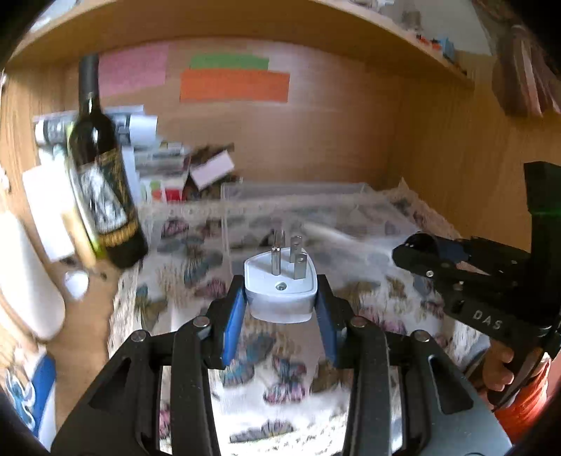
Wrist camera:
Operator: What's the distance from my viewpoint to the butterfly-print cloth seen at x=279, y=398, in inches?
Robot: 5.6 in
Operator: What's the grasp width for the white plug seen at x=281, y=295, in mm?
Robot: 38 mm
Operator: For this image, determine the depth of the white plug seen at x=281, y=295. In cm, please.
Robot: 10.4 cm
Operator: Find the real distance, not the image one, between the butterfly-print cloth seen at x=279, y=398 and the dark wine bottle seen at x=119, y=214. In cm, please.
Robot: 26.3 cm
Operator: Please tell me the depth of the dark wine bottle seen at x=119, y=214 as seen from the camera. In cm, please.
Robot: 20.9 cm
